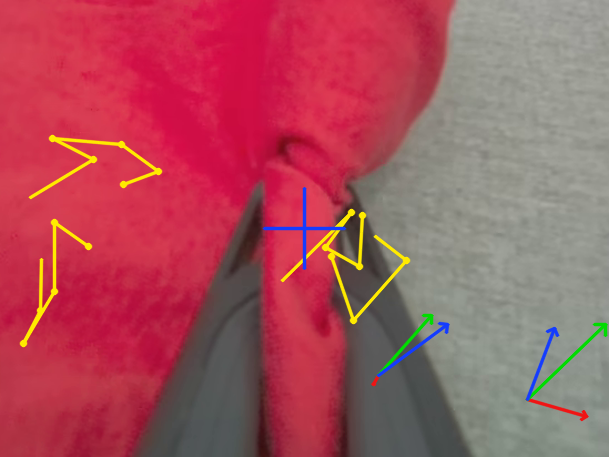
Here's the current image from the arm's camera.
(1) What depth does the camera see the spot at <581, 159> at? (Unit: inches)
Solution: 5.1
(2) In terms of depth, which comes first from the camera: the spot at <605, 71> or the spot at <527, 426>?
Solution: spot at <527, 426>
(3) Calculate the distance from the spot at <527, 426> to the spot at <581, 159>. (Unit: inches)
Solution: 2.6
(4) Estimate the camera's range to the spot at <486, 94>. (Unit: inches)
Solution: 5.5
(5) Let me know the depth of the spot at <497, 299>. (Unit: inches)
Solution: 4.4
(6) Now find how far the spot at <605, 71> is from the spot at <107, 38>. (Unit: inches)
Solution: 5.3
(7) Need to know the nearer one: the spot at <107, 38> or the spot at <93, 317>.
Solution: spot at <93, 317>
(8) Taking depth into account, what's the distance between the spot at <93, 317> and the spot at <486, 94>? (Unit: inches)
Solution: 4.3
